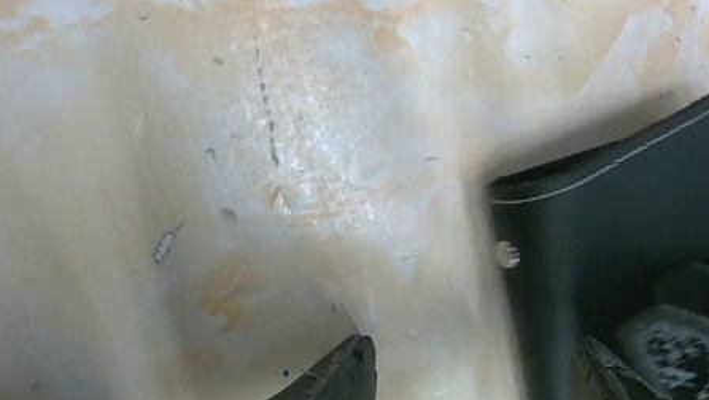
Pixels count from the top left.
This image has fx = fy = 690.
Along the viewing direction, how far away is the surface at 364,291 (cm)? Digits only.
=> 15.1
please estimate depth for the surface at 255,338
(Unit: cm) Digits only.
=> 14.3
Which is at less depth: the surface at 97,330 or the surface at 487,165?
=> surface at 97,330
